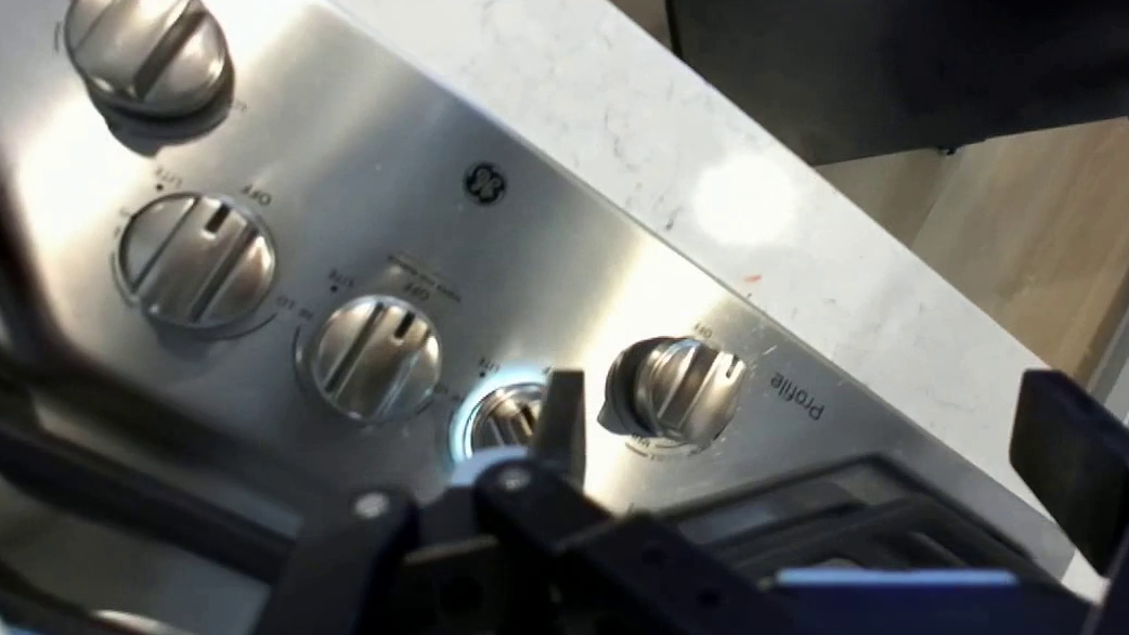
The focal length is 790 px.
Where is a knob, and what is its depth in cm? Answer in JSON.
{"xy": [196, 257], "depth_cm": 22.9}
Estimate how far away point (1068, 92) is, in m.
0.641
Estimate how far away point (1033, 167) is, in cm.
178.6
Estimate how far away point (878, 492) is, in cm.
38.8
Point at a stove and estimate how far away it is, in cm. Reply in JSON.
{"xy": [293, 295], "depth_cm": 27.8}
